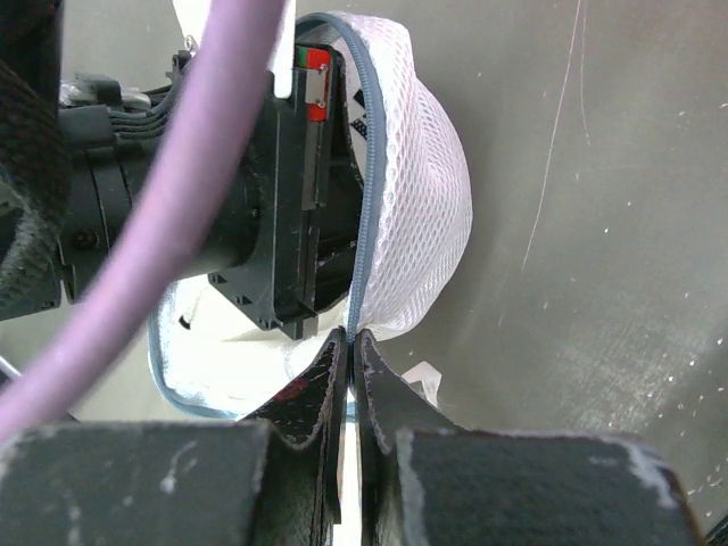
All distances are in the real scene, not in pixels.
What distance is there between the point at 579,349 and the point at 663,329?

4.0 cm

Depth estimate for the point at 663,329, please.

21.6 cm

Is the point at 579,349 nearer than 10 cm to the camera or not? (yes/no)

no

